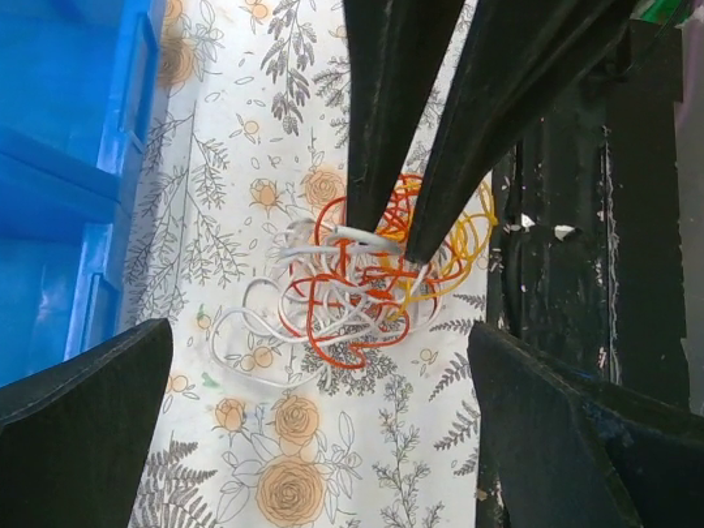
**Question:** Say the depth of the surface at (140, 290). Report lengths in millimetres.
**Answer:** 306

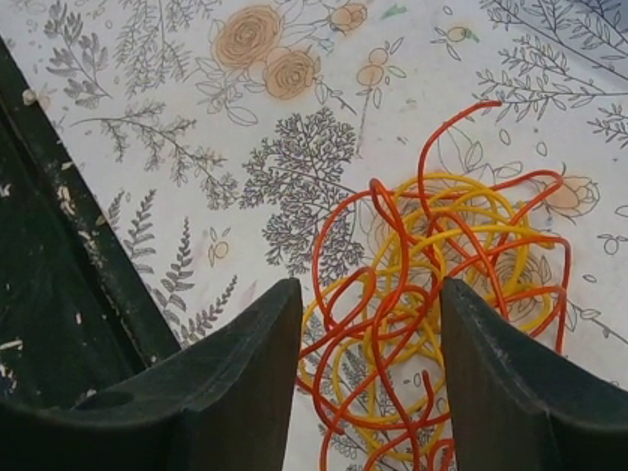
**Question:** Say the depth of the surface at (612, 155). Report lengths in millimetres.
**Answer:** 202

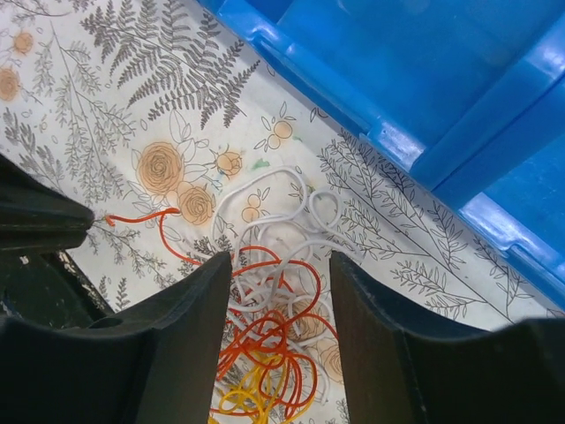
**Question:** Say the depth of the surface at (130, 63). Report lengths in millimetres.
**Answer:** 261

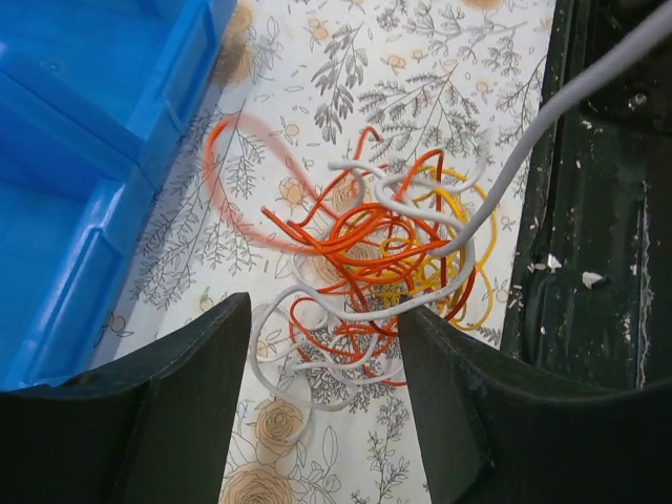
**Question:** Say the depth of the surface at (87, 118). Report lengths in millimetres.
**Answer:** 188

